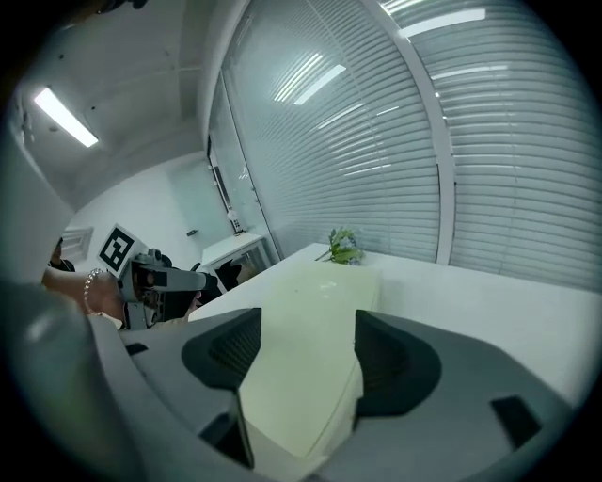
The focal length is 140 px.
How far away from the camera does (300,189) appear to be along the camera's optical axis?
657 mm

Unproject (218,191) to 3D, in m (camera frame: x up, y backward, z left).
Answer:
(0.964, -2.540, 1.694)

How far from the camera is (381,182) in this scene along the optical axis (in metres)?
0.370

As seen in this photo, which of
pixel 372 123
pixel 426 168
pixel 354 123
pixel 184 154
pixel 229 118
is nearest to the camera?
pixel 426 168

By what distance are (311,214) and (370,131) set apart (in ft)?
1.373

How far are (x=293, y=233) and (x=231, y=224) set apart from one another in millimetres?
2344

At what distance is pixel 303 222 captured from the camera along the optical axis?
749 mm

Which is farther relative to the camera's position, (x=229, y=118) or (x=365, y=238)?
(x=229, y=118)

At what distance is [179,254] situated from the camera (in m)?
2.204

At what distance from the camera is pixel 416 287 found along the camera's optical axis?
26.3 cm

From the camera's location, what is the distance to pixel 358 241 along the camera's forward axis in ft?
1.698

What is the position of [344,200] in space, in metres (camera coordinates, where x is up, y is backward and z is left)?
(0.144, -0.497, -0.152)

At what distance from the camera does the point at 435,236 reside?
0.302m

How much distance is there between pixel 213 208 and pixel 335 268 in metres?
2.946

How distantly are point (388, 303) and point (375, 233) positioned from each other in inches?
10.10

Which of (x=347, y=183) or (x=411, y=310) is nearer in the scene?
(x=411, y=310)

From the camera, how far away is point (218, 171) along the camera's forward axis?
2.472 meters
